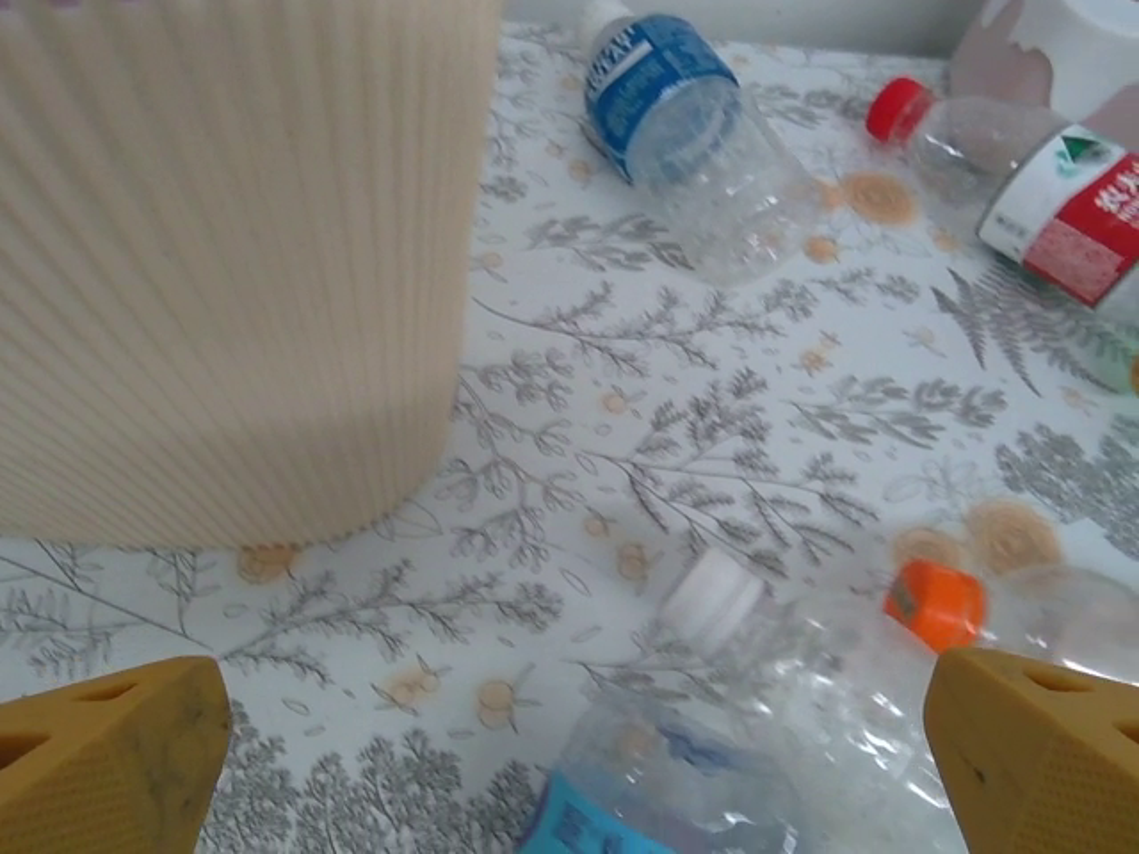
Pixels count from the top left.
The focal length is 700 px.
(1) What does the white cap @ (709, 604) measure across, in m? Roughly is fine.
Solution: Close to 0.03 meters.
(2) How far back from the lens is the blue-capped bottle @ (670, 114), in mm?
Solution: The depth is 303 millimeters.
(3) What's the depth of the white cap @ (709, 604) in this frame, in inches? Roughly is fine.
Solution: 8 inches or so.
